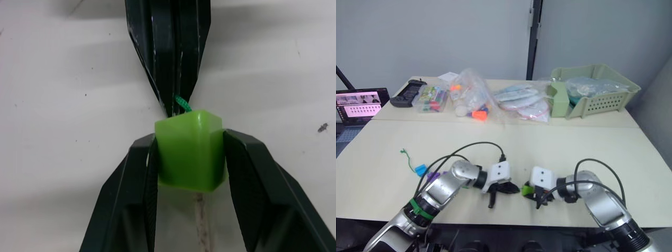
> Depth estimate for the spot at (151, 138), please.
about 9 cm
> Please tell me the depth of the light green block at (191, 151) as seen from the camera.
about 8 cm
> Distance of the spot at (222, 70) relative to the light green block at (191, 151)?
about 5 cm
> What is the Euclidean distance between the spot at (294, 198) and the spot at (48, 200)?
about 9 cm
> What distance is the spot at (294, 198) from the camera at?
about 6 cm
